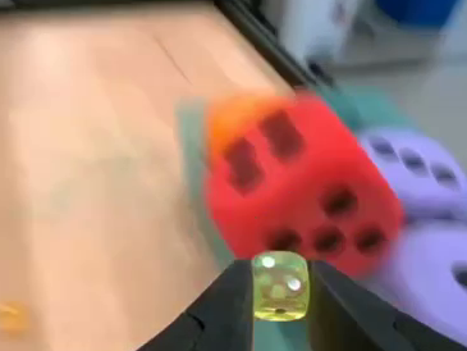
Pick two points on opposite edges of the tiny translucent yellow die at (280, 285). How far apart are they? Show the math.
Real size ~ 1.7 cm
Edge pixels: (279, 251), (283, 320)
Apparent size = sqrt((283 - 279)**2 + (320 - 251)**2) = 69 px
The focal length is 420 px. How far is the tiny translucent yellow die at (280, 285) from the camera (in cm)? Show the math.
Distance from the camera = focal length * real size / apparent size = 420 * 1.7 / 69 = 10.3 cm
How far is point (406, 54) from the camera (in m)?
2.557
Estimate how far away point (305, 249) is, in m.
0.205
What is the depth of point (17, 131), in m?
0.376
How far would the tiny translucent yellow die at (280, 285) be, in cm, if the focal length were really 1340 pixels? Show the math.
Distance from the camera = focal length * real size / apparent size = 1340 * 1.7 / 69 = 33.0 cm
